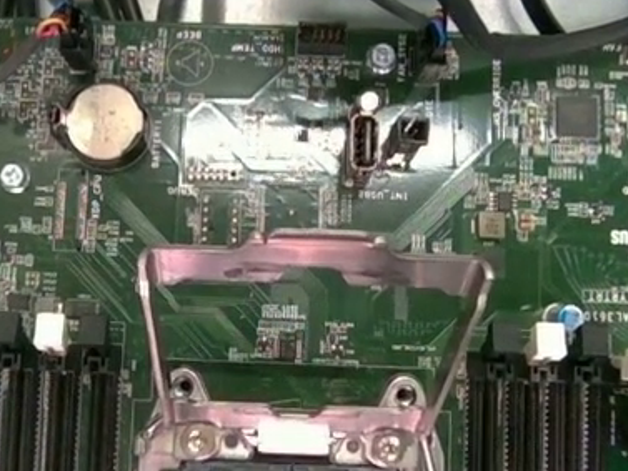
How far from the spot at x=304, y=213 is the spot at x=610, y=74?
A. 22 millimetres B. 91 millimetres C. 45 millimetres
B
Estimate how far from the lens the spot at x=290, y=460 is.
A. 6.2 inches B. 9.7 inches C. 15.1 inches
A
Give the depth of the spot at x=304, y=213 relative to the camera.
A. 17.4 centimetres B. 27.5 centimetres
A
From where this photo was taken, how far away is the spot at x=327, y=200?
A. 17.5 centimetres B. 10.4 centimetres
A
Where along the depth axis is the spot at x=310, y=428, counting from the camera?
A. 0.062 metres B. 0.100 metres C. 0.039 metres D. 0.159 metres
D
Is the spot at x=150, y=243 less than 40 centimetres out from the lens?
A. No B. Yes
B
